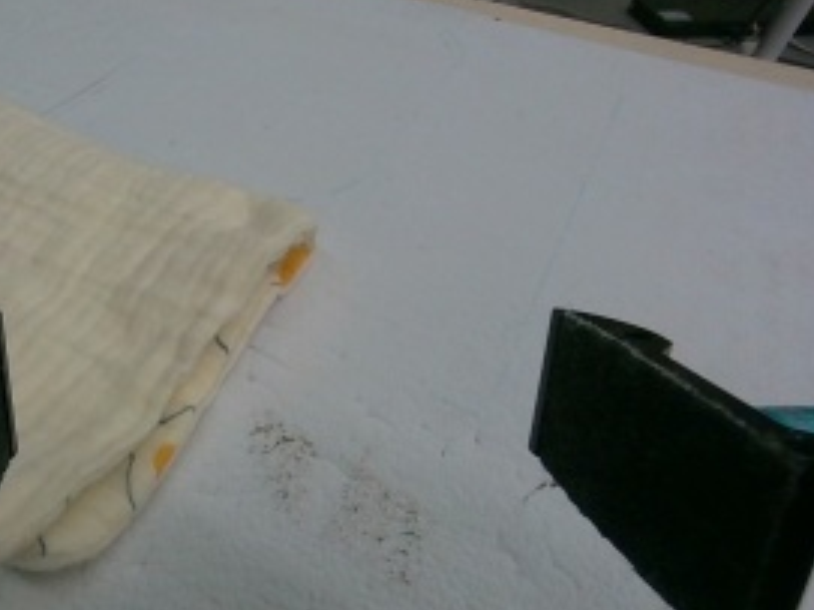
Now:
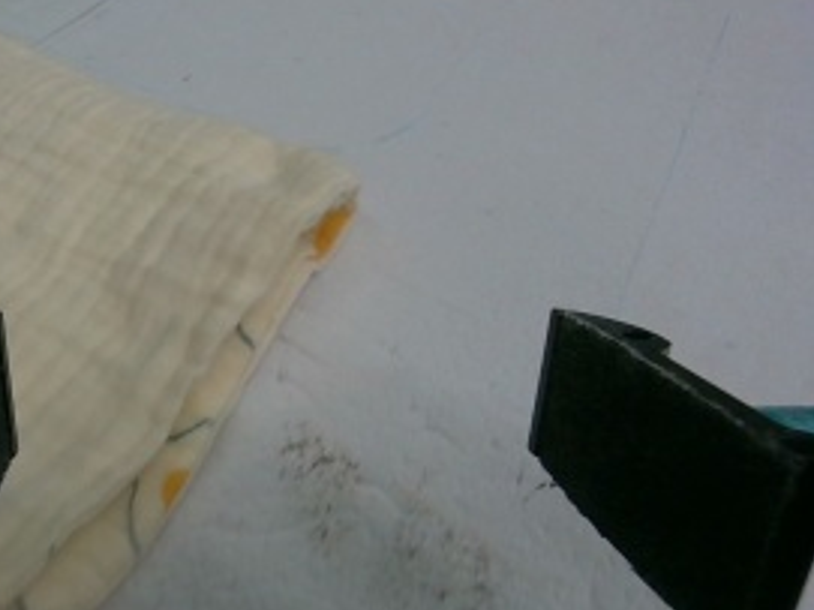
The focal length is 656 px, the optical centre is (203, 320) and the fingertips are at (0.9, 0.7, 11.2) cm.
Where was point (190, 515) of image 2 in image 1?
[176, 482]
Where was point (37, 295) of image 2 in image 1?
[51, 312]
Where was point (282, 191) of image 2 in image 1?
[254, 231]
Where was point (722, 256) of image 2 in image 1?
[610, 283]
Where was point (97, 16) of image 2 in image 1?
[99, 91]
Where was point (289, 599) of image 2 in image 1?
[257, 544]
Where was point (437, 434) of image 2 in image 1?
[377, 419]
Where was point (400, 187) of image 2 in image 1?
[351, 229]
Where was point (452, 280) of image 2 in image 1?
[392, 302]
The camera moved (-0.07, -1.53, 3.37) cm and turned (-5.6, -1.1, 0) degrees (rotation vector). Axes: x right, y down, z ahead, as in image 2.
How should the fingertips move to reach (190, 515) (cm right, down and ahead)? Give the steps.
In image 1: (176, 482)
Lens distortion: small
With the camera's turn undone = (176, 482) rotated by (5.6, 1.1, 0) degrees = (189, 415)
Disparity in y = 415 - 515 = -100 px
Pixels from centre = 415 - 320 = 95 px
Depth = (focal length × move down - pixels from centre × move ahead) / disparity = (656 × (-1.53) - 95 × 3.37) / (-100) = (-1003.68 - 320.15) / (-100) = -1323.83 / (-100) = 13.2 cm
Right of the camera = (x - centre x) × depth / focal length = (190 - 203) × 13.2 / 656 = -0.3 cm
Down from the camera = (y - centre y) × depth / focal length = (515 - 320) × 13.2 / 656 = 3.9 cm
From the fingertips = (right, down, depth) - fingertips = (-0.3, 3.9, 13.2) - (0.9, 0.7, 11.2) = (-1.2, 3.2, 2.0) cm
Is that point where the fingertips would close? no
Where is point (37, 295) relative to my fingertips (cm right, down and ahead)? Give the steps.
In image 1: (51, 312)
Lens distortion: small
With the camera's turn undone = (51, 312) rotated by (5.6, 1.1, 0) degrees = (63, 248)
Disparity in y = 248 - 295 = -47 px
Pixels from centre = 248 - 320 = -72 px
Depth = (focal length × move down - pixels from centre × move ahead) / disparity = (656 × (-1.53) - (-72) × 3.37) / (-47) = (-1003.68 - (-242.64)) / (-47) = -761.04 / (-47) = 16.2 cm
Right of the camera = (x - centre x) × depth / focal length = (37 - 203) × 16.2 / 656 = -4.1 cm
Down from the camera = (y - centre y) × depth / focal length = (295 - 320) × 16.2 / 656 = -0.6 cm
From the fingertips = (right, down, depth) - fingertips = (-4.1, -0.6, 16.2) - (0.9, 0.7, 11.2) = (-5.0, -1.3, 5.0) cm
Is that point where the fingertips would close? no
